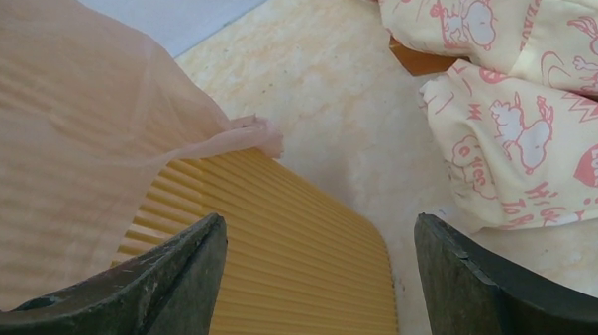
**Question:** Tell me whether the pink-printed cloth near [597, 11] sits left of the fingers. Answer yes or no.
**Answer:** No

**Question:** find the forward offset of the pink-printed cloth near [597, 11] from the fingertips along the gripper's axis
Round it.
**Answer:** Approximately 11 centimetres

